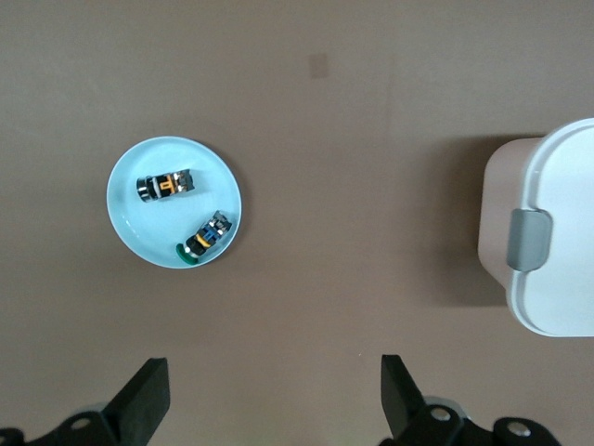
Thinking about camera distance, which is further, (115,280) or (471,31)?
(115,280)

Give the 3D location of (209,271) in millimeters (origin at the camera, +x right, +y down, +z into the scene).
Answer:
(-135, 67, 536)

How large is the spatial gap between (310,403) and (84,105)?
561 millimetres

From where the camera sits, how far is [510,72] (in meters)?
0.466

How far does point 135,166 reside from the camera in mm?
492

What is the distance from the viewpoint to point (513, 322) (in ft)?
1.833

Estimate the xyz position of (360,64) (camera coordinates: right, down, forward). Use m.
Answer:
(0.078, -0.210, 0.463)

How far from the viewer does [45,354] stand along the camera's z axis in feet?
1.873

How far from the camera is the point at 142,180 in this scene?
1.540 feet

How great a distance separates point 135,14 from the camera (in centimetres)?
44.7

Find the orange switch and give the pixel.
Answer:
(164, 184)

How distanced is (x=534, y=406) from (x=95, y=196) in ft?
2.530

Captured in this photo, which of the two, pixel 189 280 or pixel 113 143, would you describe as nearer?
pixel 113 143

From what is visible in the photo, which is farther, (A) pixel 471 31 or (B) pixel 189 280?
(B) pixel 189 280

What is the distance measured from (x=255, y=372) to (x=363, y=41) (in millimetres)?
510

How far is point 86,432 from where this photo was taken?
98 millimetres

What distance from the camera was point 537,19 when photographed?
1.476 ft

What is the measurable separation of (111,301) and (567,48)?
2.376 ft
